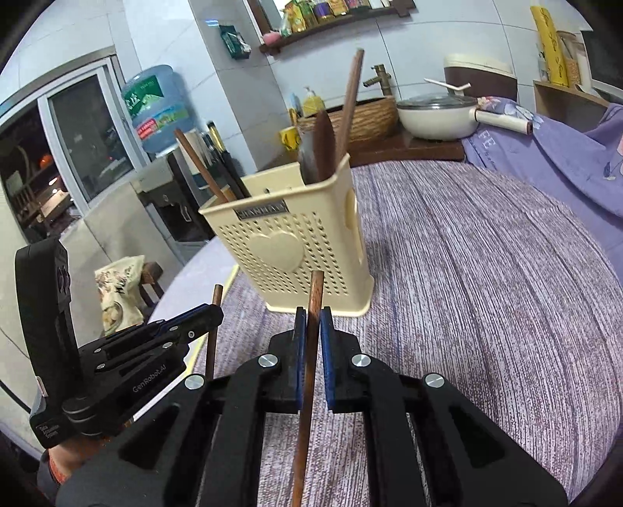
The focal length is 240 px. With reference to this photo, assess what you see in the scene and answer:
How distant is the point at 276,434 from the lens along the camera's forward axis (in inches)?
6.64

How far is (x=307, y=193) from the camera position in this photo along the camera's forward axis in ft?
0.55

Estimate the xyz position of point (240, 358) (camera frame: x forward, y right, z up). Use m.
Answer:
(0.252, -0.083, -0.125)

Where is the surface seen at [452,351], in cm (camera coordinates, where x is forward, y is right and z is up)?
(17.7, 12.8, -9.1)

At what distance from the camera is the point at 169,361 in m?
0.11

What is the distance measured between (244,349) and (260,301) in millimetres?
77

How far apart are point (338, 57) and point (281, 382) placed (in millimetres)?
1226

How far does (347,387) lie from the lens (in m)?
0.07

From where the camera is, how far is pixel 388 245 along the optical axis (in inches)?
12.72

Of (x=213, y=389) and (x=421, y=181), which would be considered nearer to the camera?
(x=213, y=389)

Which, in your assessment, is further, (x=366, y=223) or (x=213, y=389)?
(x=366, y=223)

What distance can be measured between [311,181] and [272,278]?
0.12 meters

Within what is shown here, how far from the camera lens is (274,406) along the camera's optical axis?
0.06 m

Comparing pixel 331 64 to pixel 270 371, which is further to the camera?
pixel 331 64

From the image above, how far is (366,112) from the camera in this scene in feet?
2.15

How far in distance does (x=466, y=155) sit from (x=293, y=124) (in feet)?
2.85

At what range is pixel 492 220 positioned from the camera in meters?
0.28

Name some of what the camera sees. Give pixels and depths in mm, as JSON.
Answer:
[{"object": "white pot", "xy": [436, 117], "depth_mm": 530}]
